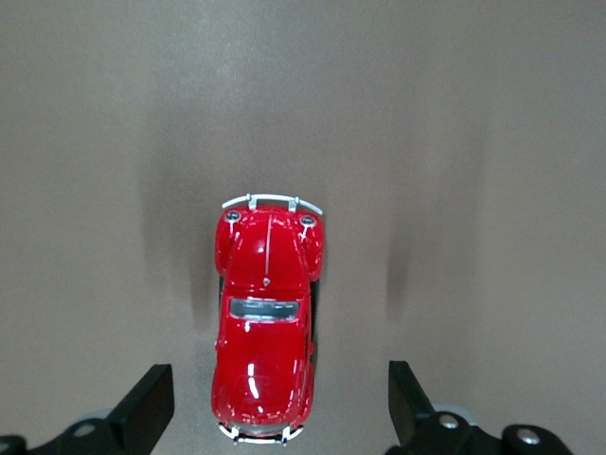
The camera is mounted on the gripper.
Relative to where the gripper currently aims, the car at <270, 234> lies 3mm to the left and 63mm up.
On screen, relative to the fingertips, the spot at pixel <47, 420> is lower.
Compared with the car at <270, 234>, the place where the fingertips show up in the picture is lower.
